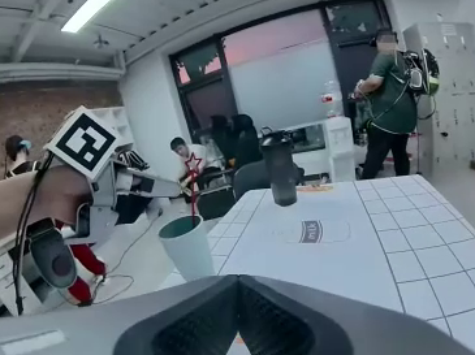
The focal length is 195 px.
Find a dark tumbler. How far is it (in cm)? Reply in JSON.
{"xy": [281, 168], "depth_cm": 52.7}
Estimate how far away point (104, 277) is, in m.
1.66
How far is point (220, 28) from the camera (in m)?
2.53
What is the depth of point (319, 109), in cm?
273.0
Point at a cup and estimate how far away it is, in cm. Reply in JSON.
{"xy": [189, 246], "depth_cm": 29.3}
